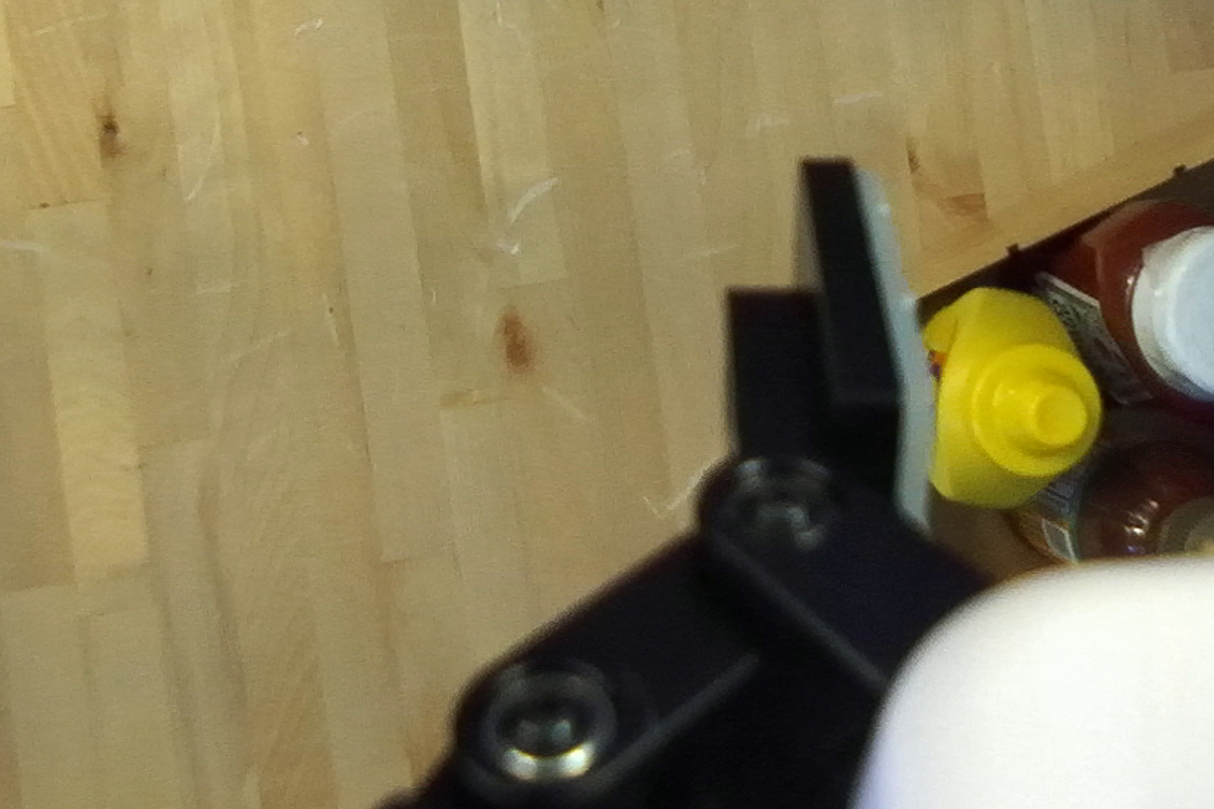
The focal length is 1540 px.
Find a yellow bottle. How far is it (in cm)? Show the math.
Location: (1015, 404)
Edge pixels: (1008, 291), (1019, 504)
Apparent size = √((1019 − 1008)² + (504 − 291)²) = 213 px
Actual size ≈ 6.7 cm
Distance from the camera = focal length × actual size / apparent size = 1540 × 6.7 / 213 = 48.4 cm
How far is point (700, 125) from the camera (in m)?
0.61
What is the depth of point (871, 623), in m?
0.10
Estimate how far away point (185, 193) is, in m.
0.59
